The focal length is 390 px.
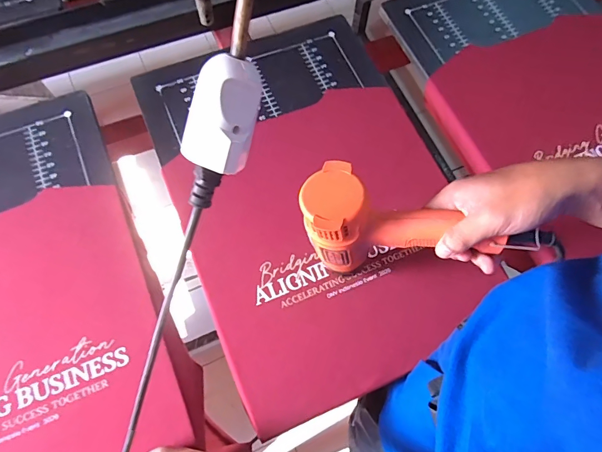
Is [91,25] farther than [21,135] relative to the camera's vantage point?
Yes

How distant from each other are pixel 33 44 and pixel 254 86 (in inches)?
26.75

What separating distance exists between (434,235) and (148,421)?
40.2cm

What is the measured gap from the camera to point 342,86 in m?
0.69

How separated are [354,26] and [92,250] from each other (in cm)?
172.5

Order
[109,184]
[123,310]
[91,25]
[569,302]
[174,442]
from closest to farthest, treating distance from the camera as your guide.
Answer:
[569,302], [174,442], [123,310], [109,184], [91,25]

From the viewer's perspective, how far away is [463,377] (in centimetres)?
36.8

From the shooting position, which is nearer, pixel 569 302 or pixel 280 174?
pixel 569 302

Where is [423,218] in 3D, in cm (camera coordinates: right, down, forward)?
(11.2, -0.7, 35.6)

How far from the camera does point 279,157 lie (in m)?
0.63

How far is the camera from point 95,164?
23.72 inches

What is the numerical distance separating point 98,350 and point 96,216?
0.19m

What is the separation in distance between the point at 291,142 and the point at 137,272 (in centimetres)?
30.7

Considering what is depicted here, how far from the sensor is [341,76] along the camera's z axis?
0.69 meters

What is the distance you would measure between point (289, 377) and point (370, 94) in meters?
0.47

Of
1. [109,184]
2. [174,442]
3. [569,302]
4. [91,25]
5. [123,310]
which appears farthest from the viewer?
[91,25]

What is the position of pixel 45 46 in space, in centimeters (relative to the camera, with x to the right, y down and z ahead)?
(-44.9, -31.5, 69.7)

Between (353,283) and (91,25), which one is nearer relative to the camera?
(353,283)

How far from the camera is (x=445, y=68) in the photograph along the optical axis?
0.70 m

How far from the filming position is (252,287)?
1.772ft

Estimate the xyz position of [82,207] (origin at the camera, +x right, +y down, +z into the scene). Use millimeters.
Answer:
(-318, -27, 572)

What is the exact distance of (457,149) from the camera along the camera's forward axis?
664 millimetres

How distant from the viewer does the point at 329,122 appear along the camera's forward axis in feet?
2.12
